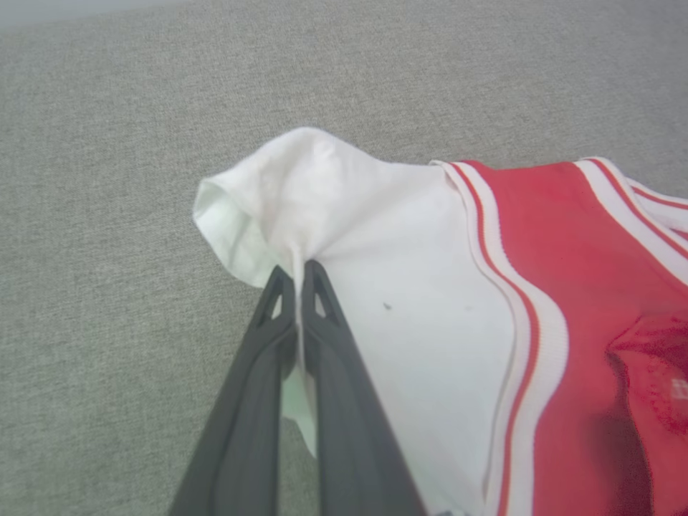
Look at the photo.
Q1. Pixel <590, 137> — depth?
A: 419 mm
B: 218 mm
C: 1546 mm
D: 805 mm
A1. B

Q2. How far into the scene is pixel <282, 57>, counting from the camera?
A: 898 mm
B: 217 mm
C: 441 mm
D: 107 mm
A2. B

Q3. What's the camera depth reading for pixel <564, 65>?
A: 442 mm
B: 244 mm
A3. B

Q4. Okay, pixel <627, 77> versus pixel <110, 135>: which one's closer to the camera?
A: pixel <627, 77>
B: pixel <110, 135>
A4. B

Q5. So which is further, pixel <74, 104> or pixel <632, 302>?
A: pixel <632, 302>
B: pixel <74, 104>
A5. B

